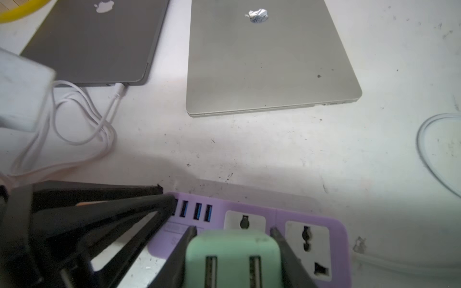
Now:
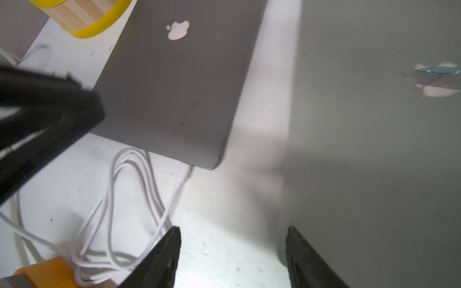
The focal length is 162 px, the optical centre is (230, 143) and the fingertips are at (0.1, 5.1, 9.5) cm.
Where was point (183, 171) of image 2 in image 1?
[116, 86]
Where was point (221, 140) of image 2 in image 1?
[145, 63]
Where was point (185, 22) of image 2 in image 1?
[110, 2]
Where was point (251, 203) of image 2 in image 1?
[171, 95]
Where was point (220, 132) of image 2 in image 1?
[143, 57]
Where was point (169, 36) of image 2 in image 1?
[97, 10]
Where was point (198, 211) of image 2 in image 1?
[133, 113]
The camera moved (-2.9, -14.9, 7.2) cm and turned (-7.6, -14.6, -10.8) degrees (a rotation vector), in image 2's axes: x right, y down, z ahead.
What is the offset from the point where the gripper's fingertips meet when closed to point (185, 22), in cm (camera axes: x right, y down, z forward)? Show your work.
Same point in image 1: (110, 2)
Lens distortion: small, but non-square pixels can throw off triangulation
Depth by eye ≈ 21.6 cm
Right of the camera ≈ -6.1 cm
Down from the camera ≈ -15.0 cm
From the fingertips = (right, down, depth) - fingertips = (-6.1, -15.0, 21.6) - (0.1, 5.1, 9.5) = (-6.2, -20.1, 12.1) cm
Between the fingers? no
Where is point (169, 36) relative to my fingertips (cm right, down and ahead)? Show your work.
Same point in image 1: (97, 10)
Lens distortion: small, but non-square pixels can throw off triangulation
Depth by eye ≈ 21.6 cm
Right of the camera ≈ -8.2 cm
Down from the camera ≈ -13.3 cm
From the fingertips = (right, down, depth) - fingertips = (-8.2, -13.3, 21.6) - (0.1, 5.1, 9.5) = (-8.3, -18.4, 12.1) cm
Between the fingers? no
